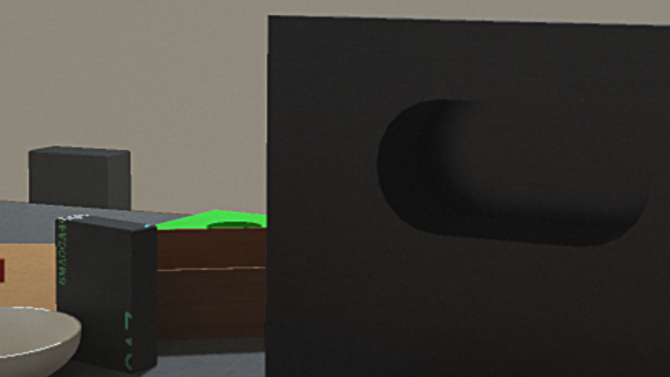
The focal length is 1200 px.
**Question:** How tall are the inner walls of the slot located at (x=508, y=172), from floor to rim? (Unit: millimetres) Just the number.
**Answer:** 48

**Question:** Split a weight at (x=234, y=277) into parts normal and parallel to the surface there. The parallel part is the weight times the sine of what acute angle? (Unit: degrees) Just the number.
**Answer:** 90

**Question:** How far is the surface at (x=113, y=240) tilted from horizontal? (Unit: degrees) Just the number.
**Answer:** 90

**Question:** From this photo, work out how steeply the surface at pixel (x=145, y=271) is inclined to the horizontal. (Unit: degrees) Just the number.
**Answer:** 90

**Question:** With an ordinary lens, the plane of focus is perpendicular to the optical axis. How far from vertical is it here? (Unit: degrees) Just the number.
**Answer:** 9

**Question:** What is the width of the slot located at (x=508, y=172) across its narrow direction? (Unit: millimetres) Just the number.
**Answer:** 54

